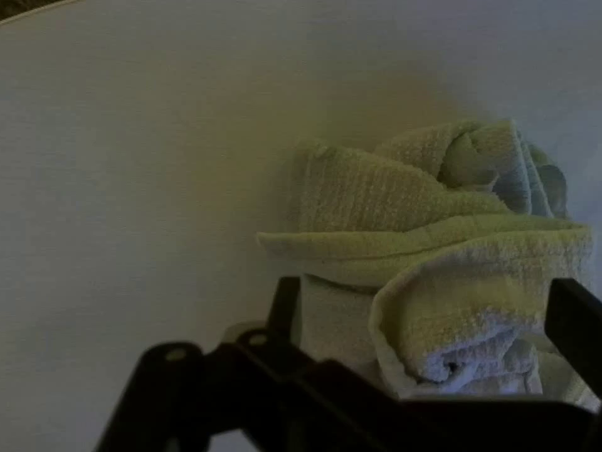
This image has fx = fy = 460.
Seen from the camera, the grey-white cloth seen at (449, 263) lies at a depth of 0.202 metres.
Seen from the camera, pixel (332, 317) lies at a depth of 0.246 metres.
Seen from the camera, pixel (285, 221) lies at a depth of 0.263 metres.
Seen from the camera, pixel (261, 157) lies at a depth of 0.264 metres.
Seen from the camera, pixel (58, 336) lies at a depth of 0.309 metres.
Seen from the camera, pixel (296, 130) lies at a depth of 0.258 metres.
